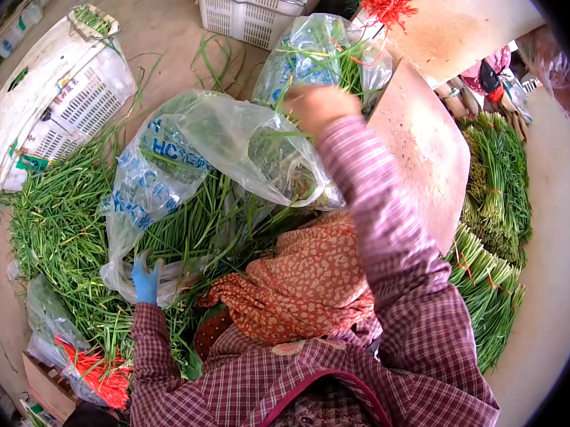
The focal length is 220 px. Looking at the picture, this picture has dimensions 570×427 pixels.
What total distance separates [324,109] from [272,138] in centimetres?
24.2

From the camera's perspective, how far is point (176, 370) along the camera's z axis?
12.79 inches

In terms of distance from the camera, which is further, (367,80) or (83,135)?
(83,135)

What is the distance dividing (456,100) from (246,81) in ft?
4.141

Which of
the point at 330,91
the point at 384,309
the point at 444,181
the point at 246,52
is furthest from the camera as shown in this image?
the point at 246,52

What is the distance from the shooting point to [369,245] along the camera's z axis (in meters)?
0.261

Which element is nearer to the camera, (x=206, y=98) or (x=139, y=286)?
(x=139, y=286)

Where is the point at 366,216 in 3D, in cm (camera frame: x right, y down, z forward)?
(9.7, 0.4, 24.7)

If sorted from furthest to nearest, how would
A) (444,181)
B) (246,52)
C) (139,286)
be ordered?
(246,52) > (444,181) > (139,286)

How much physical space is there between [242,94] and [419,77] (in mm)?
623

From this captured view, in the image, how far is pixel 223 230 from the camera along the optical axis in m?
0.570

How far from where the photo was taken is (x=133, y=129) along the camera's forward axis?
24.41 inches

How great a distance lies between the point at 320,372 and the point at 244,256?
48.4 centimetres

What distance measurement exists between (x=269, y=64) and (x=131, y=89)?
1.737ft

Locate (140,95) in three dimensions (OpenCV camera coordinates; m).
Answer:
(-0.558, -0.463, 0.624)

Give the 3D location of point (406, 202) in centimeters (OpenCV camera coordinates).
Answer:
(15.8, -1.4, 25.2)

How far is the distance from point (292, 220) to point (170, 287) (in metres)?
0.397

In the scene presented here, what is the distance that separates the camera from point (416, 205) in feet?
1.428

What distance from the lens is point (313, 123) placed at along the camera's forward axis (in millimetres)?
244

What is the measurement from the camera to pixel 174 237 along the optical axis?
1.862 feet

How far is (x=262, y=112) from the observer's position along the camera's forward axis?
40.5 cm

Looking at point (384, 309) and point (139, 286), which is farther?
point (139, 286)

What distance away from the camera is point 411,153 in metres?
0.435
